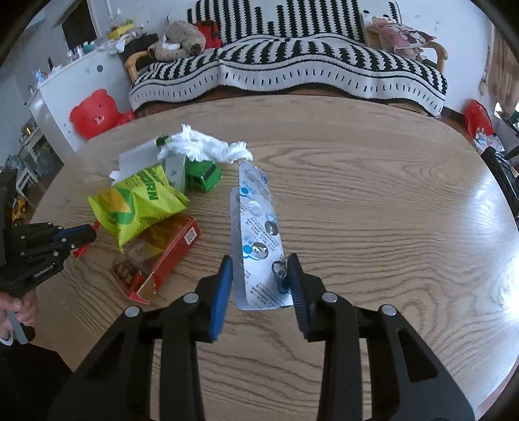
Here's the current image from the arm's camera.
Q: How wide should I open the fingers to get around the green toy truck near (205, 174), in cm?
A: 4.2cm
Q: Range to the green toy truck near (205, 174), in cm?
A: 20.5cm
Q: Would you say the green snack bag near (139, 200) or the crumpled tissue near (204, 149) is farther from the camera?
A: the crumpled tissue
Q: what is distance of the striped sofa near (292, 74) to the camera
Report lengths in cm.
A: 65.7cm
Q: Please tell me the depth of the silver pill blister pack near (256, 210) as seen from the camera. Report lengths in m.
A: 0.134m
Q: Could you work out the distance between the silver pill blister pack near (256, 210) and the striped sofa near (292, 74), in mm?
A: 775mm
